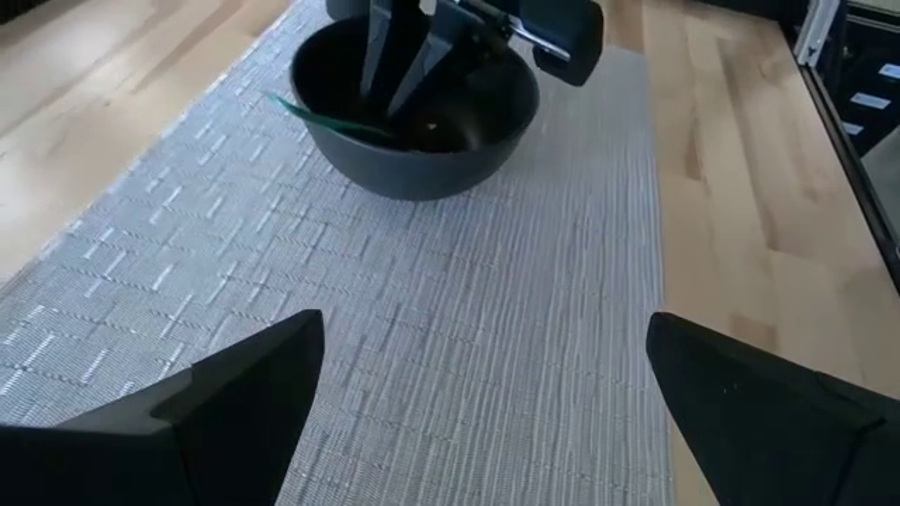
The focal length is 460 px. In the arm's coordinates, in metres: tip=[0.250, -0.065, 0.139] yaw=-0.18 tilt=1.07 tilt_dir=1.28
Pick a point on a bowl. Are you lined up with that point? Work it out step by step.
Bowl: at (460, 128)
Going straight down, the gripper lands at: (418, 489)
Gap right in the picture ≈ 0.014 m
Gap up in the picture ≈ 0.240 m
Picture right, in the arm's axes = (cos(yaw), sin(yaw)) = (cos(-0.18), sin(-0.18)) = (0.984, -0.179)
Picture up, in the arm's axes = (-sin(yaw), cos(yaw)) = (0.179, 0.984)
Move = gap right * picture right + gap up * picture up = 0.014 * (0.984, -0.179) + 0.240 * (0.179, 0.984) = (0.057, 0.234) m
New position = tip + move = (0.250, -0.065) + (0.057, 0.234) = (0.307, 0.169) m
Distance to move = sqrt(0.057^2 + 0.234^2) = 0.241 m
Lined up (within 0.02 m)? 0.241 >= 0.02, so no
